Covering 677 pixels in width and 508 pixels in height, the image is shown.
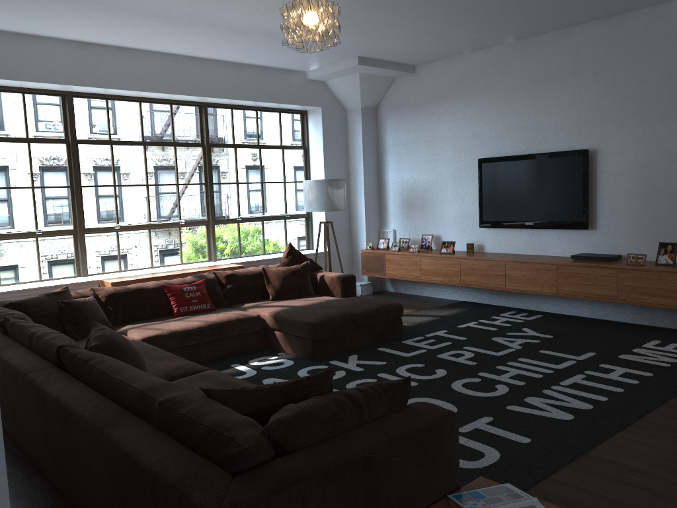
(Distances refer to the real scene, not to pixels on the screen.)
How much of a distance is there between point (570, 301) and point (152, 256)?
15.4 feet

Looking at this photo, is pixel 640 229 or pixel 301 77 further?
pixel 301 77

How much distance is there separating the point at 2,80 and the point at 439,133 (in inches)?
188

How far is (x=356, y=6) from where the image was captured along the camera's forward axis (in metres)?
5.05

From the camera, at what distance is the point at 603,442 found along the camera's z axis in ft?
10.3

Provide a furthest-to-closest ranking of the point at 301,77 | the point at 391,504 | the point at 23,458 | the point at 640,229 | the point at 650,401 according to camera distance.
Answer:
the point at 301,77
the point at 640,229
the point at 650,401
the point at 23,458
the point at 391,504

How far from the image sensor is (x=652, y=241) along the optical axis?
5.60 metres

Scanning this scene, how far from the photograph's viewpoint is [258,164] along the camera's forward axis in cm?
765

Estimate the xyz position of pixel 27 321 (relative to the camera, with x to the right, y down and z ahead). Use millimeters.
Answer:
(-2049, 446, 3862)

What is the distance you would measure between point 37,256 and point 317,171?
3.66 m

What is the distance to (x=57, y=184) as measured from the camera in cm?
603

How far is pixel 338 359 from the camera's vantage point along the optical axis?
493 cm

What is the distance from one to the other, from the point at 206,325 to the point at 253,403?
2839 millimetres

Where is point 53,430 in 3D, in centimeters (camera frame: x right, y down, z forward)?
(-127, 79, 261)

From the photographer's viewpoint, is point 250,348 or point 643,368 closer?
point 643,368

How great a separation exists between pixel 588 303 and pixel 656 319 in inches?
26.4

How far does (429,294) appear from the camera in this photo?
25.3ft

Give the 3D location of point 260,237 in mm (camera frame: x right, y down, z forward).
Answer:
(-1037, -214, 7760)

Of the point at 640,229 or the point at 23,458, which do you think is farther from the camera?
the point at 640,229

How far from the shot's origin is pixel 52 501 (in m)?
2.77

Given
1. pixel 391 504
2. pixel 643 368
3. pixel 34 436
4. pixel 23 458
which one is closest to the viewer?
pixel 391 504

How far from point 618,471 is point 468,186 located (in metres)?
4.69

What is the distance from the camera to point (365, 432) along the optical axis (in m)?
2.05
